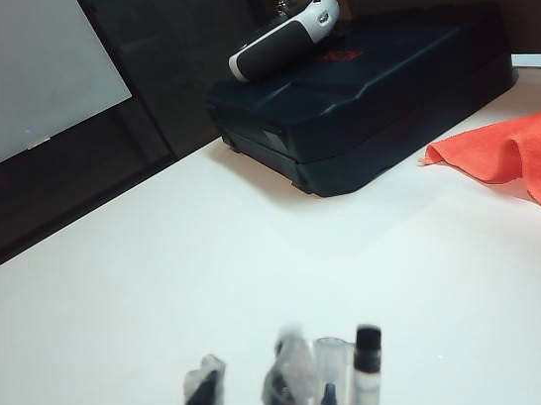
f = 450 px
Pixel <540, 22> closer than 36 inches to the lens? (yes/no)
yes
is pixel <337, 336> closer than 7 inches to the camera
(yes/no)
no
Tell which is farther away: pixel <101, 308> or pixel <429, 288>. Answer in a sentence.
In this photo, of pixel <101, 308> and pixel <429, 288>, the more distant one is pixel <101, 308>.
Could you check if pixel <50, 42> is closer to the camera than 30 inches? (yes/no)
no
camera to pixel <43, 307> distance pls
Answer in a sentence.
Judging by eye, pixel <43, 307> is 21.0 inches from the camera.
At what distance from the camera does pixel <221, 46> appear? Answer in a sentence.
The z-distance from the camera to pixel <221, 46> is 103.8 inches.
